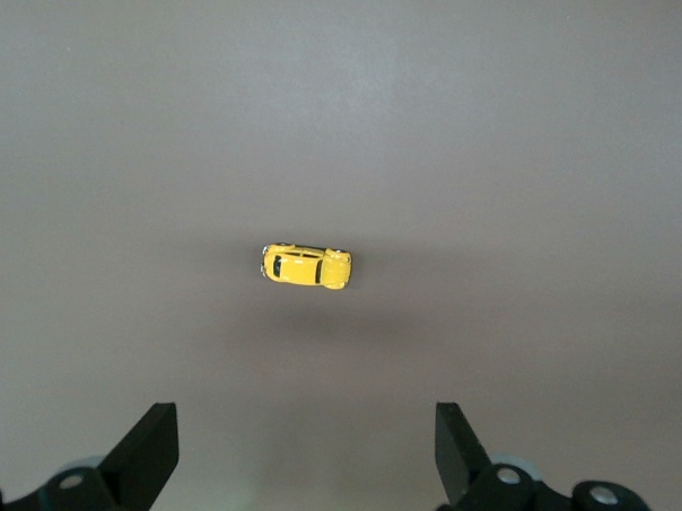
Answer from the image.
- remaining gripper advance to the yellow beetle car (metres): 0.354
- the yellow beetle car left-right offset relative to the gripper (metres): 0.046 to the left
- tool-frame up/down offset to the yellow beetle car (metres): 0.010 up
